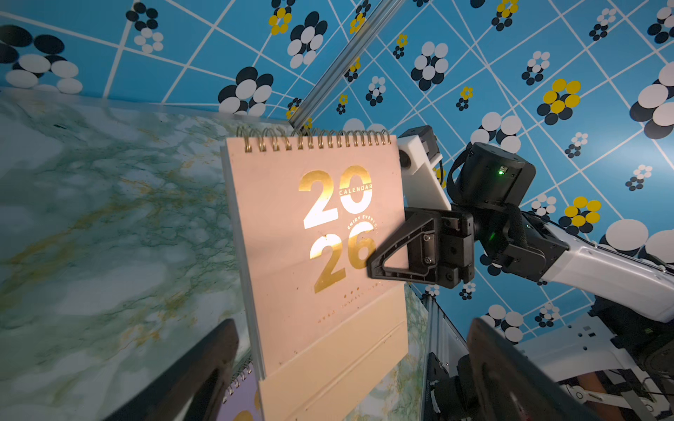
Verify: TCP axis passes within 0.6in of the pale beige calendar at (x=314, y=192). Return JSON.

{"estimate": false}

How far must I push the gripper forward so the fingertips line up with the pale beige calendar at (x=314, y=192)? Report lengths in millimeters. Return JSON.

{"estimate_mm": 83}

